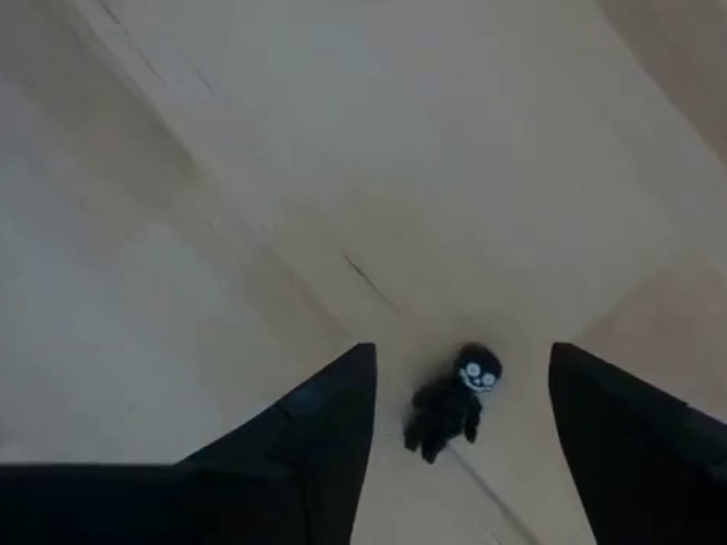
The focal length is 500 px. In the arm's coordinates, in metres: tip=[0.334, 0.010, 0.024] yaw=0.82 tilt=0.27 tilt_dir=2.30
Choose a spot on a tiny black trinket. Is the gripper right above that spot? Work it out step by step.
Tiny black trinket: at (450, 401)
Going straight down, the gripper lands at: (455, 329)
Gap right in the image ≈ -0.001 m
Gap up in the image ≈ -0.019 m
Image right, in the arm's axes = (cos(yaw), sin(yaw)) = (cos(0.82), sin(0.82)) = (0.682, 0.731)
Image up, in the arm's axes = (-sin(yaw), cos(yaw)) = (-0.731, 0.682)
Move = gap right · image right + gap up · image up = -0.001 · (0.682, 0.731) + (-0.019) · (-0.731, 0.682) = (0.013, -0.014) m
Target = tip + move = (0.334, 0.010) + (0.013, -0.014) = (0.347, -0.004) m
Length of the move = √(0.013² + (-0.014)²) = 0.019 m
Lined up (within 0.02 m)? 0.019 < 0.02, so yes
